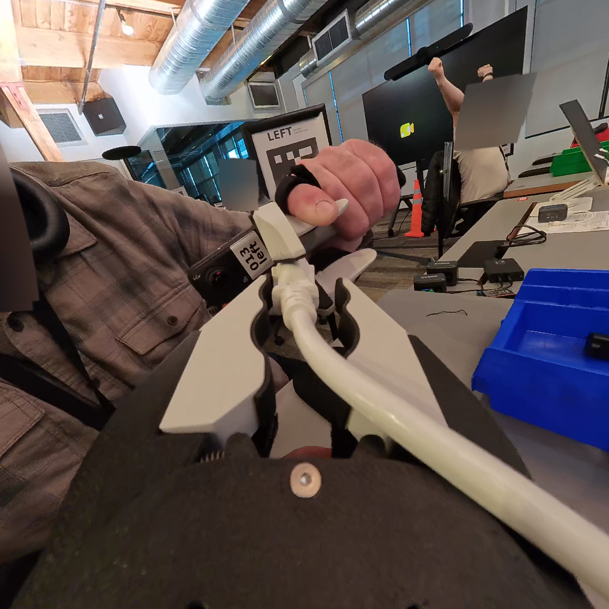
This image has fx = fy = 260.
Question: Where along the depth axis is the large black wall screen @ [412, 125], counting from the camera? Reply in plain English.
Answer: Depth: 10.4 feet.

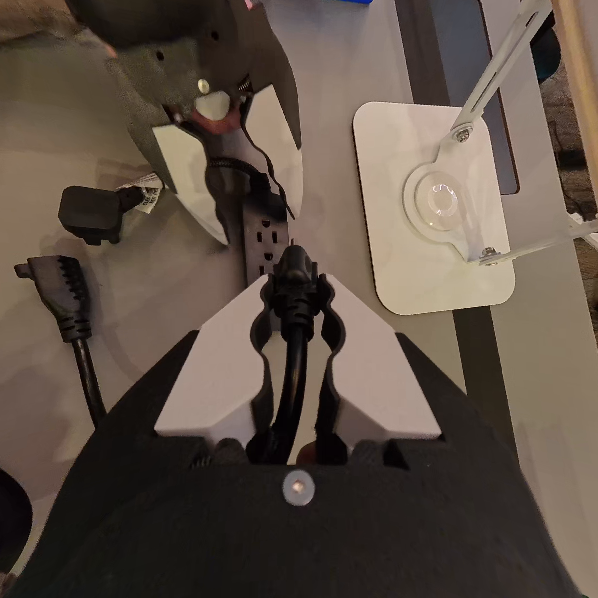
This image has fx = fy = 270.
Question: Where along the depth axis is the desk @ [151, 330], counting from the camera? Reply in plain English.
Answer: Depth: 0.7 feet.

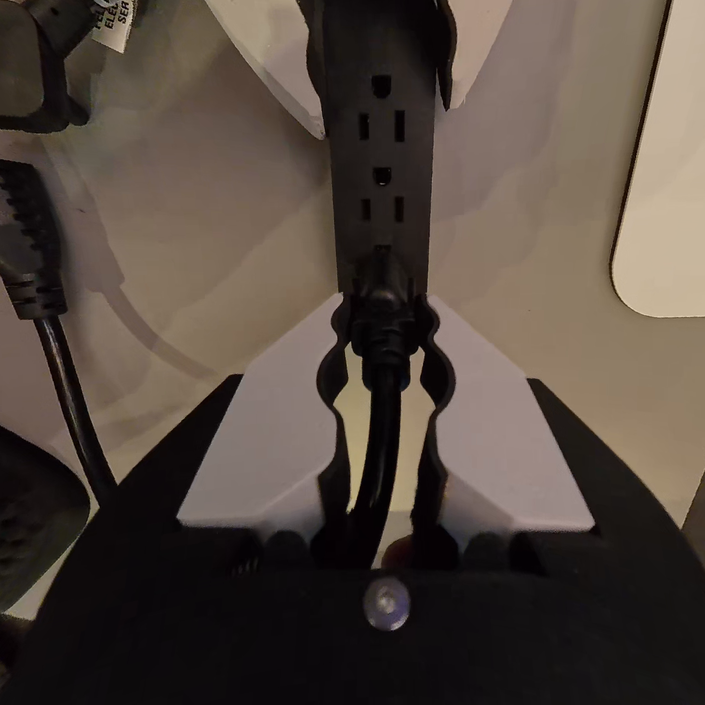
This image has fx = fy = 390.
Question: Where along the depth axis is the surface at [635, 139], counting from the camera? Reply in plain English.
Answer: Depth: 0.5 feet.

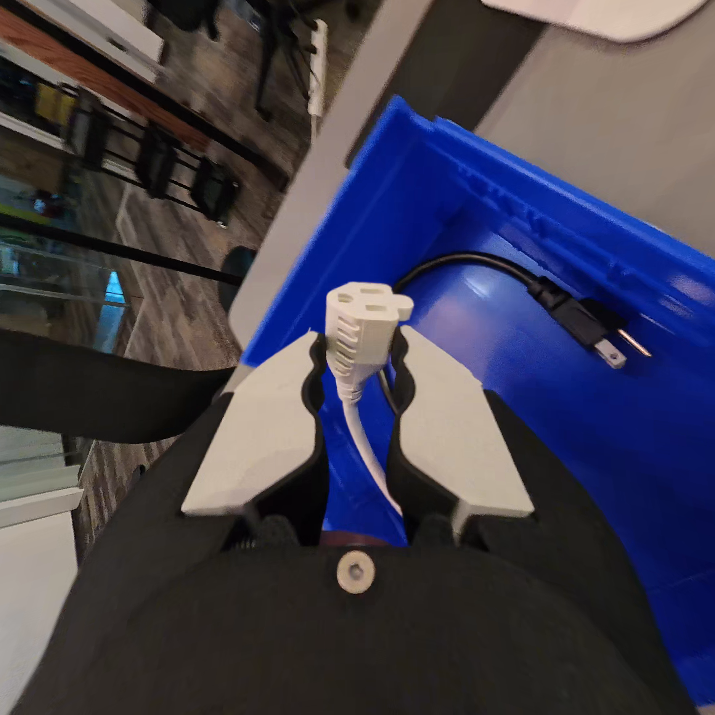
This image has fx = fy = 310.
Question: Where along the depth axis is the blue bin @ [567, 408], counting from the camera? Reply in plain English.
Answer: Depth: 0.7 feet.

